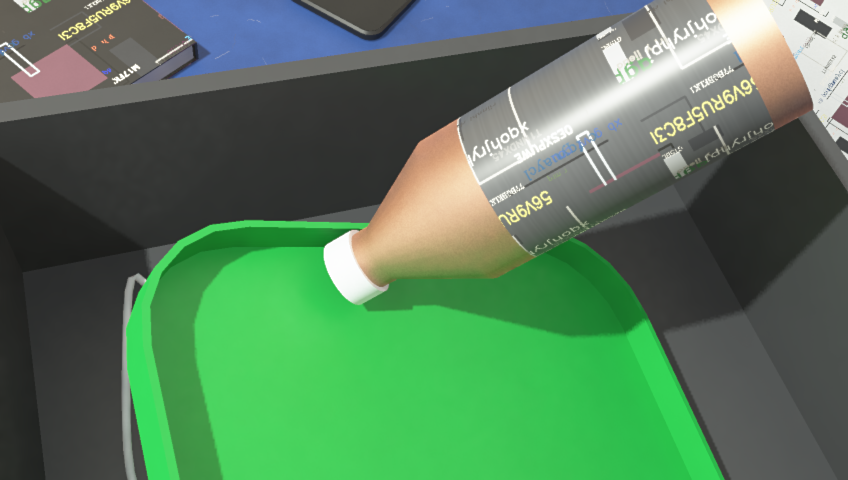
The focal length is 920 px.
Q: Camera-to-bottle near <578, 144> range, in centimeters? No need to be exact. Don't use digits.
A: thirty-four centimetres
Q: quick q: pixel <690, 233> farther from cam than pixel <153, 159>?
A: yes
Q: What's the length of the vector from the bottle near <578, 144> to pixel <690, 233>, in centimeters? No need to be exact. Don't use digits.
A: twenty-four centimetres
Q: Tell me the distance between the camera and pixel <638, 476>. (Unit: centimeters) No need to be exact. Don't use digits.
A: forty-four centimetres
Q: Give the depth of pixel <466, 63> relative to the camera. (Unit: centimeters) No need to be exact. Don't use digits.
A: forty-five centimetres
